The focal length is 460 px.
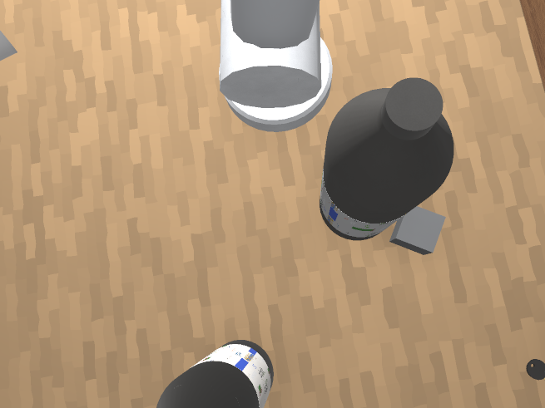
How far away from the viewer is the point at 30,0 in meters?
0.635

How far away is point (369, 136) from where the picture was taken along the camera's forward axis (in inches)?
10.99

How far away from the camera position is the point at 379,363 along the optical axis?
1.699 feet

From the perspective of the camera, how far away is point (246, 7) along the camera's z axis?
1.235 feet

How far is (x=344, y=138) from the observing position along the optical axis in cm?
30.4

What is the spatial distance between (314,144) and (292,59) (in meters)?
0.155

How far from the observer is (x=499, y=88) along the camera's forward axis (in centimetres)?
56.1

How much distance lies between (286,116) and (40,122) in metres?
0.327

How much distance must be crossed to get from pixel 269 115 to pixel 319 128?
0.069 m

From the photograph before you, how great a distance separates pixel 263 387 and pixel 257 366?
0.024 meters

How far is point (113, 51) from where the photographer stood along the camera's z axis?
24.08 inches

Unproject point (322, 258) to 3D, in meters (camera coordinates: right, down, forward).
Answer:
(0.059, 0.064, 0.543)

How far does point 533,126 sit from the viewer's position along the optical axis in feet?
1.803

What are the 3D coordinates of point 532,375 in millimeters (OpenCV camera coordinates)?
(281, 186, 500)

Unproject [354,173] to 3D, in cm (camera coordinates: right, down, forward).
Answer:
(5.4, -2.0, 30.4)

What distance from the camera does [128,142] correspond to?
588mm

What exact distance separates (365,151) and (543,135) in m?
0.374
